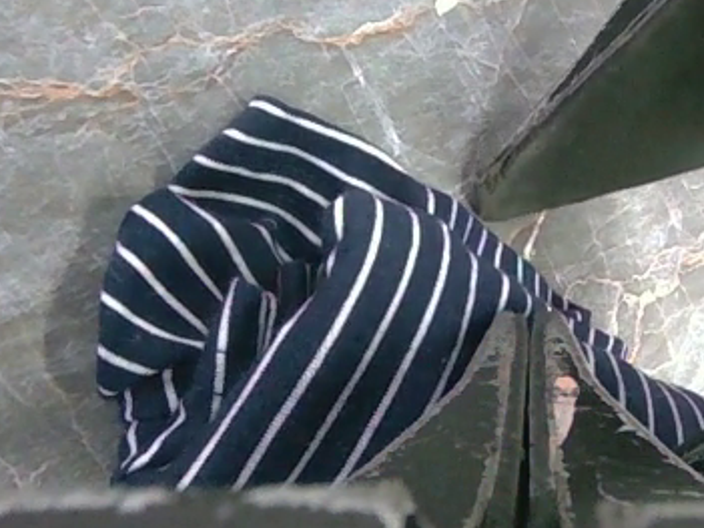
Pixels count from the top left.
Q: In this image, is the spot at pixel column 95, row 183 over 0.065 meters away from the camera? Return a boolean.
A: True
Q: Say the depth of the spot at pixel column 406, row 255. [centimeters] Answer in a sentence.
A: The estimated depth of the spot at pixel column 406, row 255 from the camera is 13.9 centimeters.
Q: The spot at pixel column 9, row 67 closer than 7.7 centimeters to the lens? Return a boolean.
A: False
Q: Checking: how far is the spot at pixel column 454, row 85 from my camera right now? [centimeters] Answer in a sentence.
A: The depth of the spot at pixel column 454, row 85 is 19.2 centimeters.
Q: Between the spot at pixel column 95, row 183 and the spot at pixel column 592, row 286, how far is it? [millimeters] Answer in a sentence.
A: From the spot at pixel column 592, row 286 to the spot at pixel column 95, row 183 it is 115 millimeters.
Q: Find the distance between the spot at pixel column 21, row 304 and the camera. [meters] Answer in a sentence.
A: The spot at pixel column 21, row 304 lies at roughly 0.146 meters from the camera.
